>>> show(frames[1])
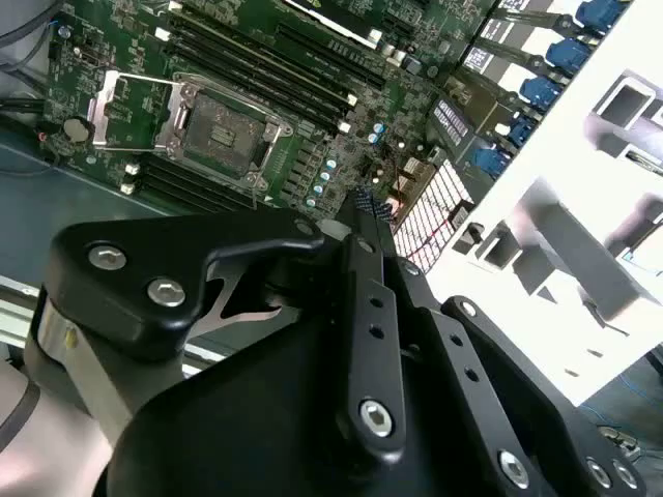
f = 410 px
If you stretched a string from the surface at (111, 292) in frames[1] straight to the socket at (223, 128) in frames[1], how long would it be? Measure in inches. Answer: 11.7 inches
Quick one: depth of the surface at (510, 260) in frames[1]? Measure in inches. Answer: 14.6 inches
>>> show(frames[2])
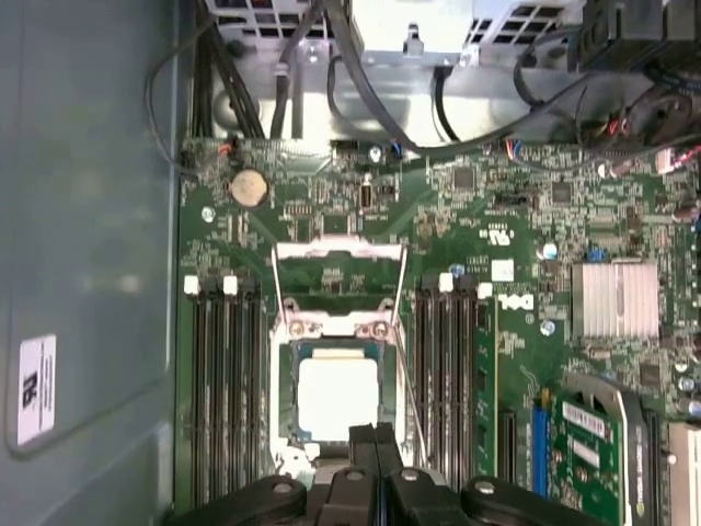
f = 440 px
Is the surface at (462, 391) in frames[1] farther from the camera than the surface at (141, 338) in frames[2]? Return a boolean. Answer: False
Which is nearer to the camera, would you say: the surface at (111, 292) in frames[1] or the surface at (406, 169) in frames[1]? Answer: The surface at (111, 292) in frames[1]
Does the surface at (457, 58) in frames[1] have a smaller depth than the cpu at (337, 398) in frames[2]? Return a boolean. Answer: False
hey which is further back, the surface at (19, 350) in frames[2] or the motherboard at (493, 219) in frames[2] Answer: The motherboard at (493, 219) in frames[2]
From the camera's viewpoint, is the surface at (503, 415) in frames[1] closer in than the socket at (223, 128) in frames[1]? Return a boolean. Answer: True
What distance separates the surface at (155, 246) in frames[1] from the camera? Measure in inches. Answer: 3.2 inches
